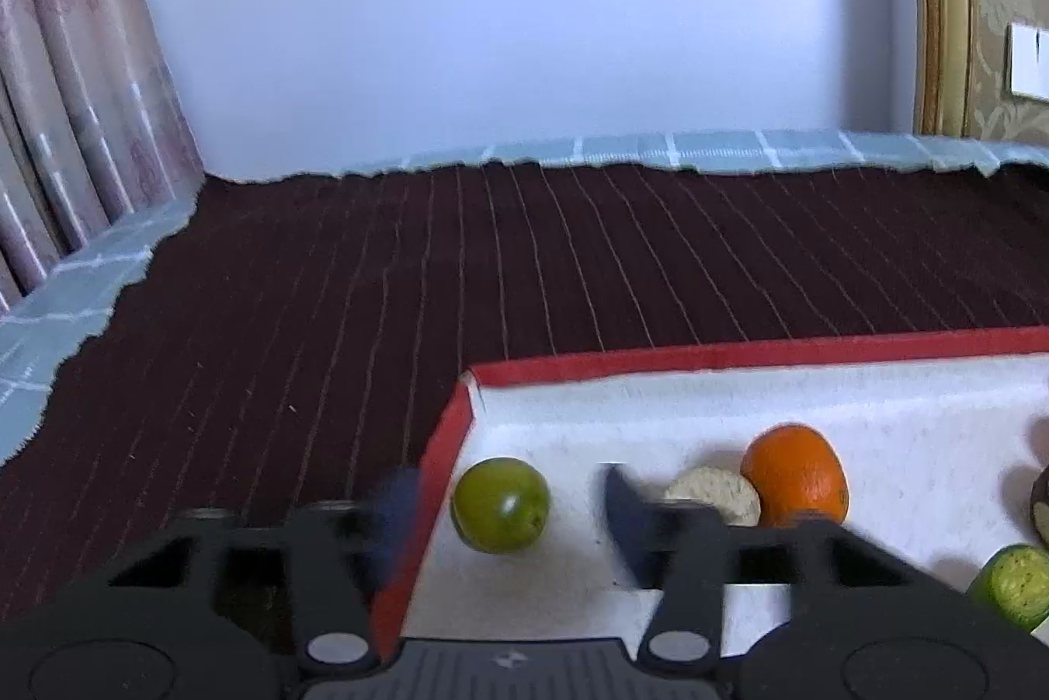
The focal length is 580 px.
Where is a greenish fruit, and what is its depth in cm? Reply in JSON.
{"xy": [500, 502], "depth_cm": 18.7}
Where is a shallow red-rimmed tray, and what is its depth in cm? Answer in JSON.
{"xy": [983, 365], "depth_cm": 20.1}
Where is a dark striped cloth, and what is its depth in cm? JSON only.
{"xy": [293, 344], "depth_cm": 33.6}
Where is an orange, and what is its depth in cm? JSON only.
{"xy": [793, 467], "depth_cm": 16.6}
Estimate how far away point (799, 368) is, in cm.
21.9
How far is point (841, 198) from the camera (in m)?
0.373
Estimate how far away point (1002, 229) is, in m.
0.312
